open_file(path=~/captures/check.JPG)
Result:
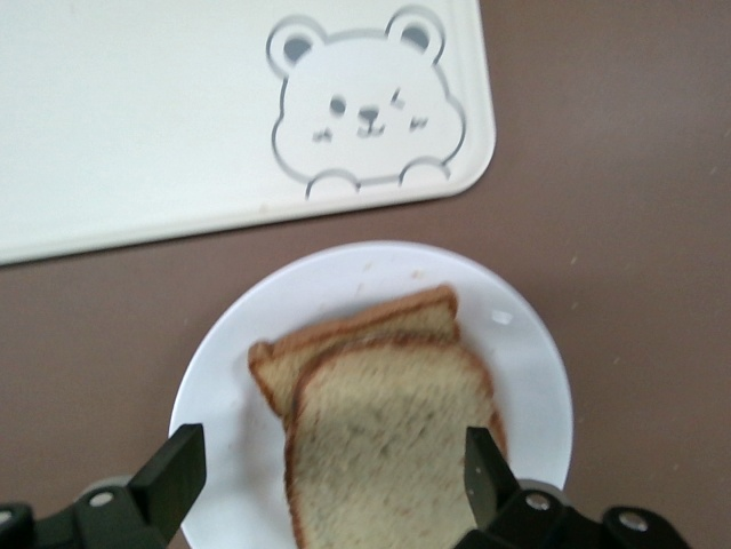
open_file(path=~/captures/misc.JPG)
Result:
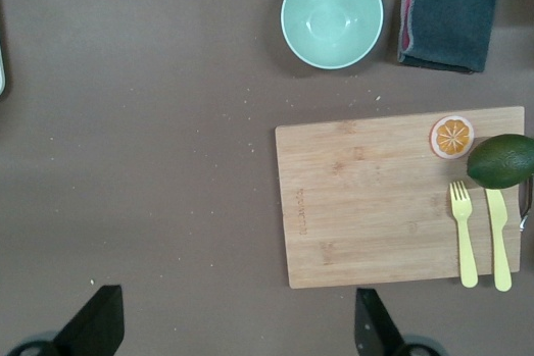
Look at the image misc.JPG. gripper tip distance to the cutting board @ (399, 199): 42.5 cm
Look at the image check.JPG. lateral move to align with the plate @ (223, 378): left 6.4 cm
